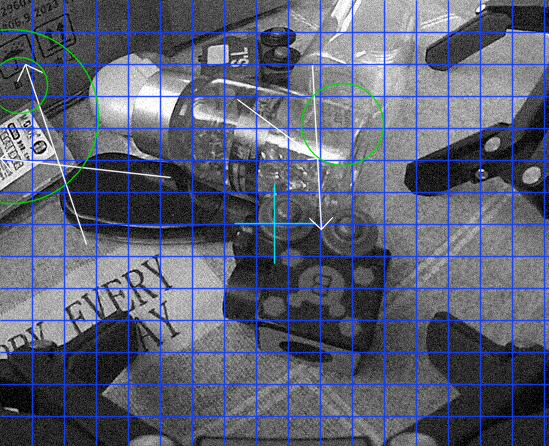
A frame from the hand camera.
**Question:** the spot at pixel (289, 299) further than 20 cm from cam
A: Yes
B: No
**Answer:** B

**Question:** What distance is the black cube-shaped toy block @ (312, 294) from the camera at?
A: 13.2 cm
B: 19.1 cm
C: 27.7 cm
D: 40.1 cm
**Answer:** A

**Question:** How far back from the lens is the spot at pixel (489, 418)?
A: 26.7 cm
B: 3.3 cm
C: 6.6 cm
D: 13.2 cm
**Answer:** C

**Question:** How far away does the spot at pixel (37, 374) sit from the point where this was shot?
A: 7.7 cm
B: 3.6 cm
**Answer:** A

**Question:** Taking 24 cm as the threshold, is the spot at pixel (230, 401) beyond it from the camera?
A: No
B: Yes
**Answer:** A

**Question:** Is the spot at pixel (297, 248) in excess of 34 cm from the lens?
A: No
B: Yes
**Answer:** A

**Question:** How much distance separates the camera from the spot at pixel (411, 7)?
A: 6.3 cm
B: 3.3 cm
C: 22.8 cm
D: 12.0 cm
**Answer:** C

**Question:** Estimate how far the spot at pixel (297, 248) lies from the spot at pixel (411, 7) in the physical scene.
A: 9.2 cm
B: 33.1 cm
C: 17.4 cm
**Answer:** C

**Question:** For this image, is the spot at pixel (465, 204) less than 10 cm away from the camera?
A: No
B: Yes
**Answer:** A

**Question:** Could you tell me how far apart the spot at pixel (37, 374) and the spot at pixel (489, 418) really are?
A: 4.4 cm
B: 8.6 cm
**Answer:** B

